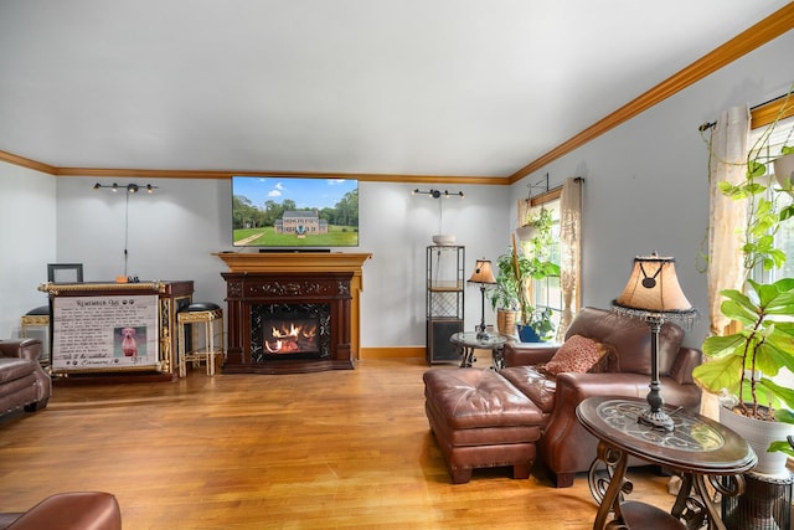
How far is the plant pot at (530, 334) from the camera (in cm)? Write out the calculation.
Endpoints: (518, 336), (540, 336)
True size ≈ 24.3 cm
Size in the image = 540 - 518 = 22 px
Focal length ≈ 360 px
Depth = focal length * true size / size in the image = 360 * 24.3 / 22 = 397.6 cm
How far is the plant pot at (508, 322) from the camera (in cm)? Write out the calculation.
Endpoints: (507, 309), (507, 336)
True size ≈ 35.1 cm
Size in the image = 336 - 309 = 27 px
Depth = focal length * true size / size in the image = 360 * 35.1 / 27 = 468.0 cm
